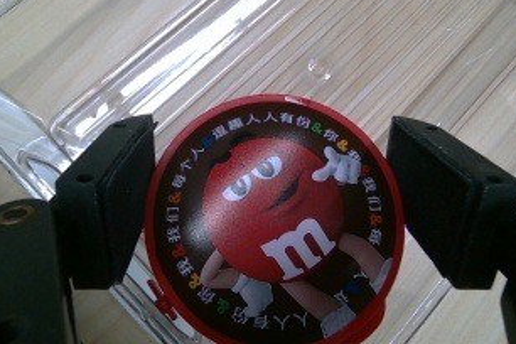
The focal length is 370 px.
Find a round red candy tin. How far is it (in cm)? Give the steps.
Position in the image: (275, 221)
Edge pixels: (147, 219), (402, 219)
Span in pixels = 402 − 147 = 255 px
Actual span ≈ 5.4 cm
Depth = focal length × actual span / span in pixels = 370 × 5.4 / 255 = 7.8 cm
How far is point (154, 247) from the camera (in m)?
0.075
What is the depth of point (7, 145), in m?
0.182
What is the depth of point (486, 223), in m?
0.070
